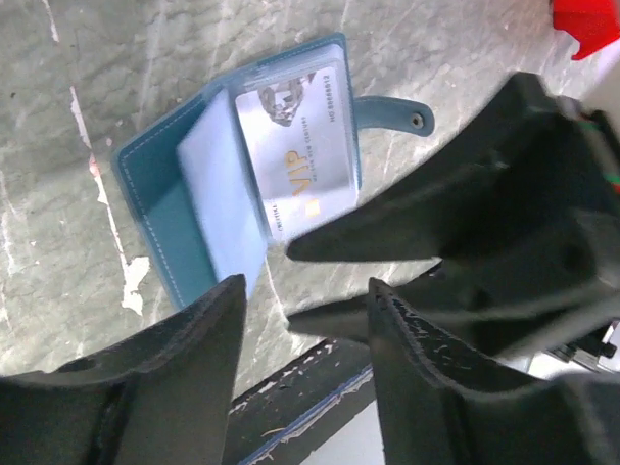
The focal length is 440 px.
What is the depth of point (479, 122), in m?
0.16
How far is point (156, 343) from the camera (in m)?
0.09
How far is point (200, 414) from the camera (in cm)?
9.5
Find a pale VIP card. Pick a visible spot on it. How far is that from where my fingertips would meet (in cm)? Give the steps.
Where the fingertips would meet: pixel (305, 285), depth ≈ 14.9 cm
Pale VIP card: pixel (290, 112), depth ≈ 22.2 cm
Ahead = object depth − fingertip depth = 22.2 − 14.9 = 7.3 cm
Right of the fingertips ≈ -1.1 cm
Down from the fingertips ≈ -7.8 cm
Straight-line distance = √(ahead² + right² + down²) = √(7.3² + (-1.1)² + (-7.8)²) = 10.7 cm
